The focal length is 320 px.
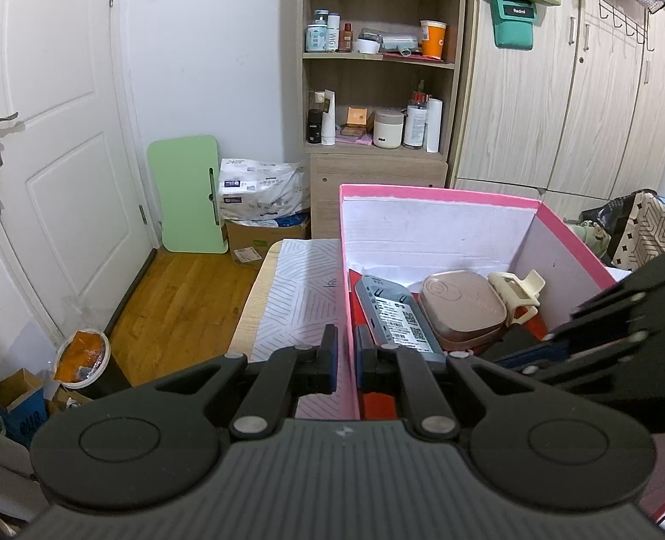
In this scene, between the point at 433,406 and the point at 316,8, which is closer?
the point at 433,406

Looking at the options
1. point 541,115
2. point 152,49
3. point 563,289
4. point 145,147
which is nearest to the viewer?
point 563,289

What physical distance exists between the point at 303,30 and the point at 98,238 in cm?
115.9

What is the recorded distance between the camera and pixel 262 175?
1.213 m

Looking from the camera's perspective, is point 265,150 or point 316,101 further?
point 265,150

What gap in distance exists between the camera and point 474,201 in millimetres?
279

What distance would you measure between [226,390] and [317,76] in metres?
1.244

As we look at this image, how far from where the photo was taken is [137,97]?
115.4 cm

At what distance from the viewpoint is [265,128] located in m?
1.296

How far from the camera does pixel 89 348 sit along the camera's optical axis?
0.767 m

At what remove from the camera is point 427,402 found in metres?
0.070

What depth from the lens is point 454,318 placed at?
259mm

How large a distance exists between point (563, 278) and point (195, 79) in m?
1.483

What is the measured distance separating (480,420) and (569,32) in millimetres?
1223

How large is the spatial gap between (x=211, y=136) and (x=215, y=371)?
1467 mm

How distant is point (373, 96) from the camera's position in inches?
44.50

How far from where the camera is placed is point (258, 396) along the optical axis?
0.245ft

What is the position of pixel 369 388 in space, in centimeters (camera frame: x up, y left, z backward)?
(-4.0, -1.2, -10.3)

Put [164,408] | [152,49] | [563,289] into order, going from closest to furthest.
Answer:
[164,408] < [563,289] < [152,49]

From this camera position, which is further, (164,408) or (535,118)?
(535,118)

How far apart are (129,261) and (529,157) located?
1.799 metres

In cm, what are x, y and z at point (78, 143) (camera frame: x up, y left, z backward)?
(48.6, 101.6, -89.3)

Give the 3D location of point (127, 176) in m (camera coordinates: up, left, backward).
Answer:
(0.450, 1.014, -1.291)
